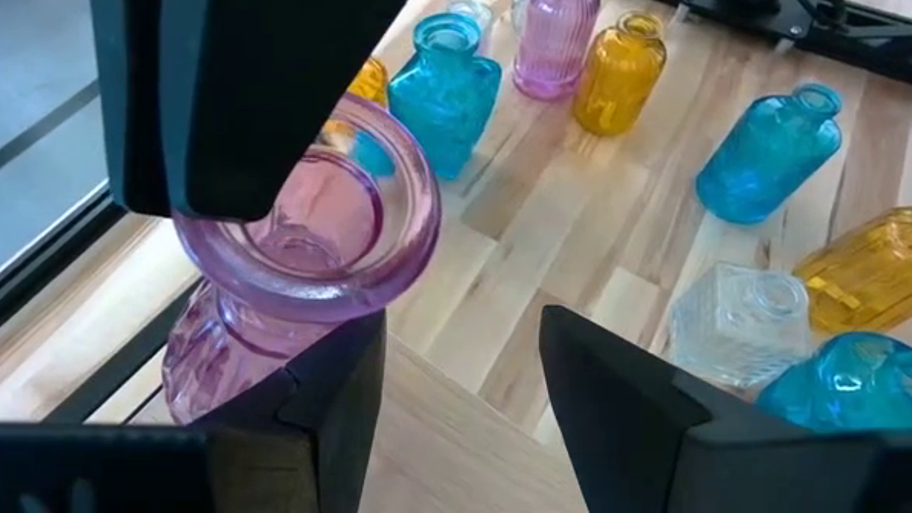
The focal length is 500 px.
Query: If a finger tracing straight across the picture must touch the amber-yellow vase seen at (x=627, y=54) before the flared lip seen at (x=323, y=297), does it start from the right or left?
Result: right
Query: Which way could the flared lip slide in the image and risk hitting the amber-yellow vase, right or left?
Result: right
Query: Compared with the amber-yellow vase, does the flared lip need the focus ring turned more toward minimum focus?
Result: yes
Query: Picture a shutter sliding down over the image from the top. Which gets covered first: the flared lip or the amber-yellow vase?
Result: the amber-yellow vase
